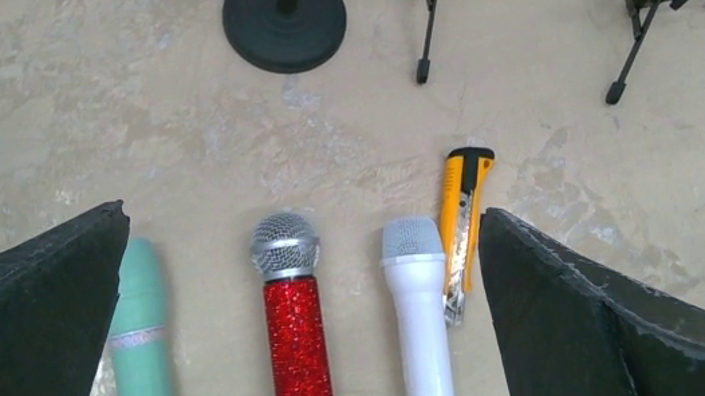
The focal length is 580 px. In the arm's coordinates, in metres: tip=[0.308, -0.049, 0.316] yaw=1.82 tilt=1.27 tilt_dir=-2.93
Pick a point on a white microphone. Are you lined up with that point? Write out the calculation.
White microphone: pixel (414, 266)
Going straight down, the gripper lands at: (272, 318)
Error right in the image ≈ 0.099 m
Error up in the image ≈ 0.036 m
Image right, in the arm's axes = (cos(yaw), sin(yaw)) = (cos(1.82), sin(1.82)) = (-0.247, 0.969)
Image up, in the arm's axes = (-sin(yaw), cos(yaw)) = (-0.969, -0.247)
Move = error right · image right + error up · image up = 0.099 · (-0.247, 0.969) + 0.036 · (-0.969, -0.247) = (-0.059, 0.087) m
Target = tip + move = (0.308, -0.049) + (-0.059, 0.087) = (0.249, 0.038) m
Distance to move = √((-0.059)² + 0.087²) = 0.105 m
Lined up (within 0.02 m)? 0.105 ≥ 0.02, so no
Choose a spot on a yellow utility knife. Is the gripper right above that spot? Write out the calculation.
Yellow utility knife: pixel (469, 162)
Going straight down, the gripper lands at: (272, 318)
Error right in the image ≈ 0.157 m
Error up in the image ≈ 0.125 m
Image right, in the arm's axes = (cos(yaw), sin(yaw)) = (cos(1.82), sin(1.82)) = (-0.247, 0.969)
Image up, in the arm's axes = (-sin(yaw), cos(yaw)) = (-0.969, -0.247)
Move = error right · image right + error up · image up = 0.157 · (-0.247, 0.969) + 0.125 · (-0.969, -0.247) = (-0.160, 0.121) m
Target = tip + move = (0.308, -0.049) + (-0.160, 0.121) = (0.148, 0.072) m
Distance to move = √((-0.160)² + 0.121²) = 0.201 m
Lined up (within 0.02 m)? 0.201 ≥ 0.02, so no
